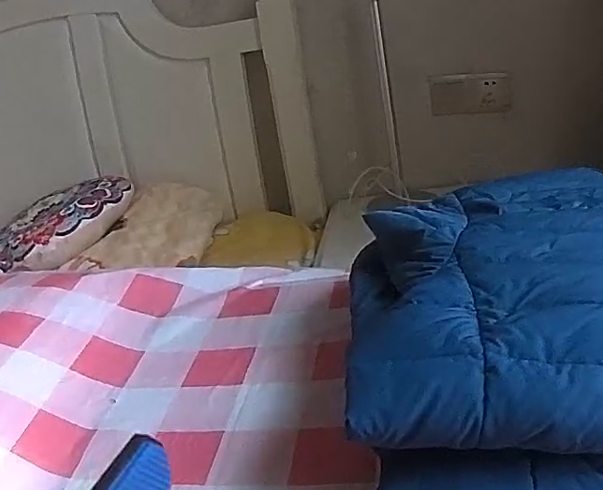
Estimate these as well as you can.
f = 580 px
Operator: Find the distance between the spot at pixel 67,188 and the white headboard @ 65,111.
Robot: About 19.6 cm, straight-line.
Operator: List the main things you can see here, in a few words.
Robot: Bed, headboard, pillows, checked cover, folded padded item, wall socket
Operator: Where along the depth axis is the white headboard @ 65,111, counting from the camera?
Robot: Looks like 124.6 cm.
Operator: I'm trying to figure out how much farther back the spot at pixel 36,185 is than the spot at pixel 4,339. Any idea?
Robot: The spot at pixel 36,185 is farther by 84.6 cm.
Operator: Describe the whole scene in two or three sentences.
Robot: This is a bedroom seen at a tilt, with a bed covered in a checked cloth and some cushions resting against a pale headboard. Something quilted and blue is folded up on the right, and a socket plate is on the wall behind it. Part of a blue object pokes in at the bottom edge.
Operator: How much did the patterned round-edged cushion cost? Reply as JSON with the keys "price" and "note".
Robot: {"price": null, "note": "The photo doesn't show what the cushion cost."}
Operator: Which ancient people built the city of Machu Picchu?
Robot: The Inca built Machu Picchu.
